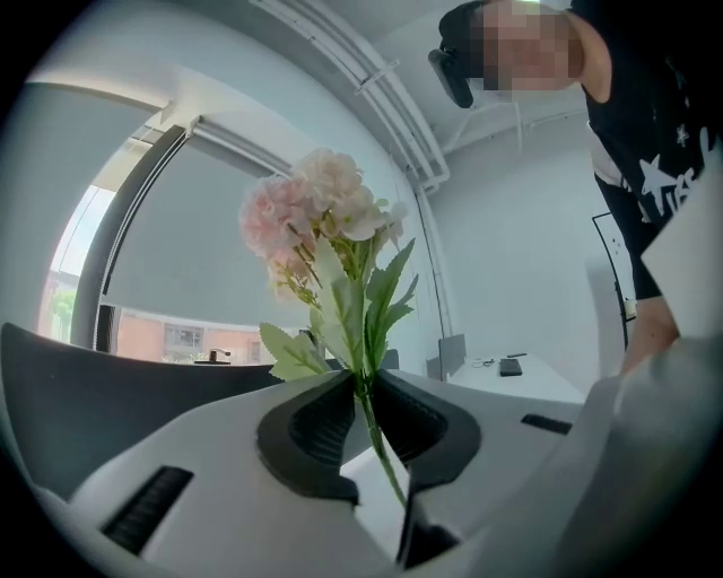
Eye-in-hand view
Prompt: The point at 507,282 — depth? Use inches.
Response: Somewhere near 53.2 in.

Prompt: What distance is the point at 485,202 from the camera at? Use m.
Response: Roughly 1.576 m from the viewpoint.

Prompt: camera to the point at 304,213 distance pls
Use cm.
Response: Estimated at 10.1 cm.

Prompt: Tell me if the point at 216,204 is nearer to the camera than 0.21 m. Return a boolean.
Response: false

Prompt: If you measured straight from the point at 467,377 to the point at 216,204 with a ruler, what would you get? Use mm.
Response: Close to 1408 mm.

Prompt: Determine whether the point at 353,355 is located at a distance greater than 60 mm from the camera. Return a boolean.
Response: true

